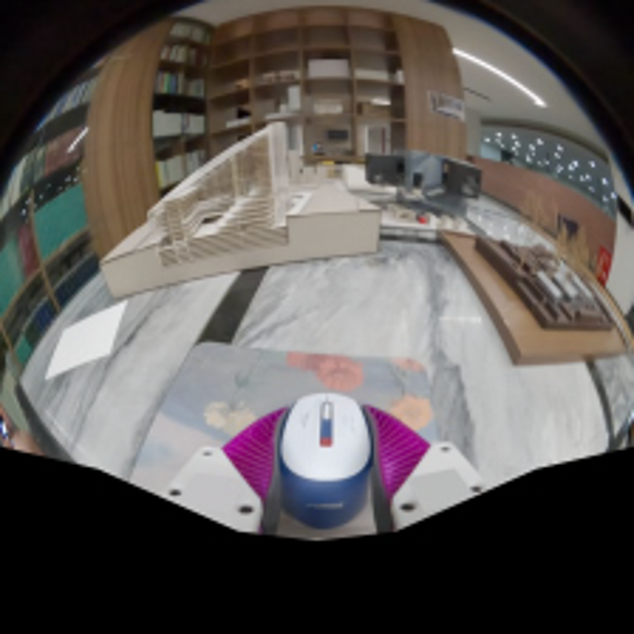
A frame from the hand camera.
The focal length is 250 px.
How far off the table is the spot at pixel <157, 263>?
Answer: 47 mm
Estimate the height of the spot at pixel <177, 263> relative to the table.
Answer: 39 mm
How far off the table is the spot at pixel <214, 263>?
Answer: 24 mm
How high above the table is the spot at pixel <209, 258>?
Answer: 35 mm
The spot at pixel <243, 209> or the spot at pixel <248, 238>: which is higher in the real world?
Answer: the spot at pixel <243, 209>
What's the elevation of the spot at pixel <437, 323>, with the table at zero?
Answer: 0 mm
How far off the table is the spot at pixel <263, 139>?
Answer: 219 mm
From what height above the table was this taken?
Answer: 191 mm
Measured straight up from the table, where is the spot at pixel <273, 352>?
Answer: 0 mm
